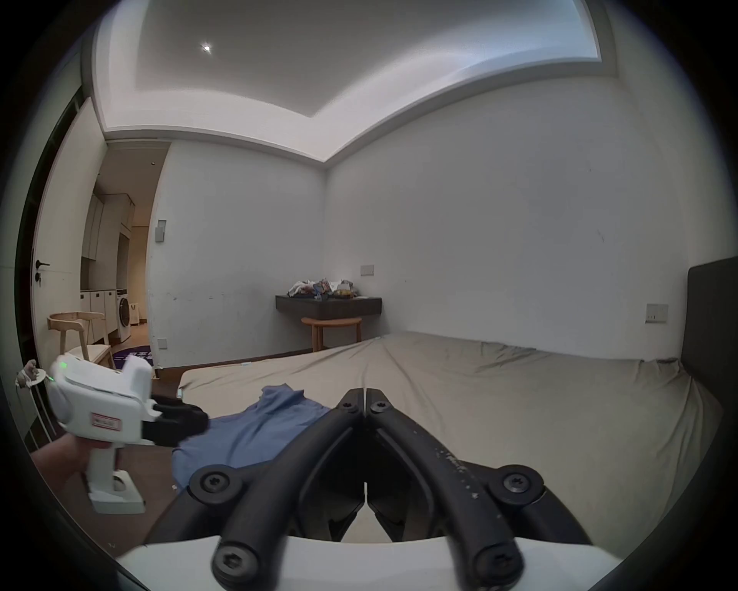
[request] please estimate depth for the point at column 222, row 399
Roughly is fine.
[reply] 0.54 m
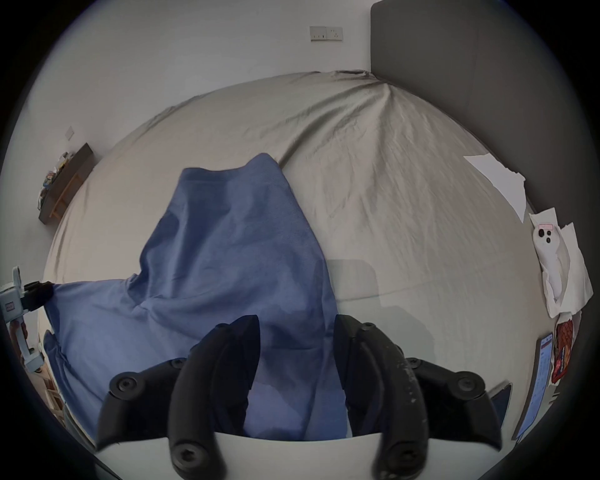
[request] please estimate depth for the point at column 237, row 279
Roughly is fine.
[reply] 0.18 m
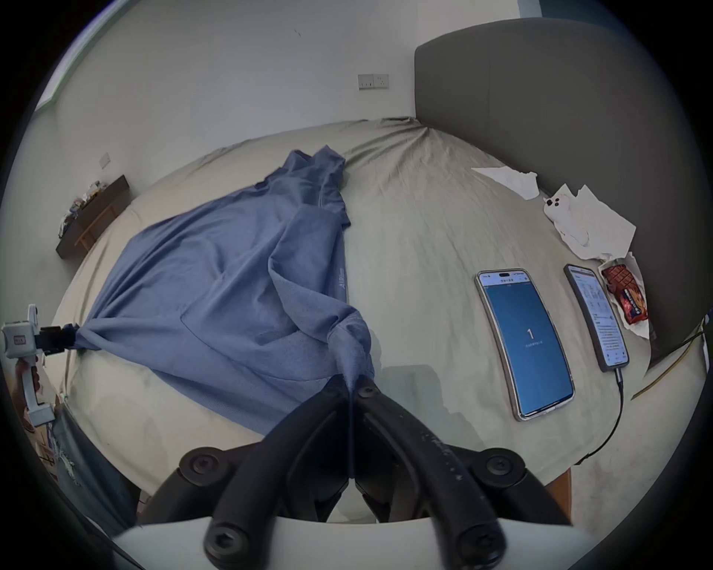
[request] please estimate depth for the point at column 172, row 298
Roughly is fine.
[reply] 0.21 m
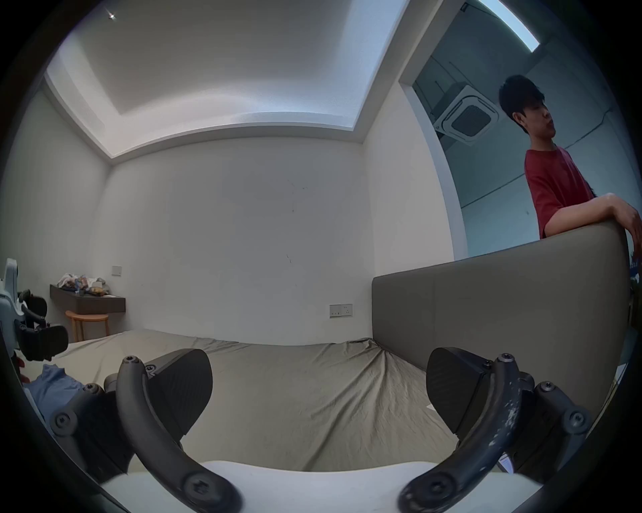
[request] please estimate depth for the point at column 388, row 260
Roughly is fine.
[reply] 1.28 m
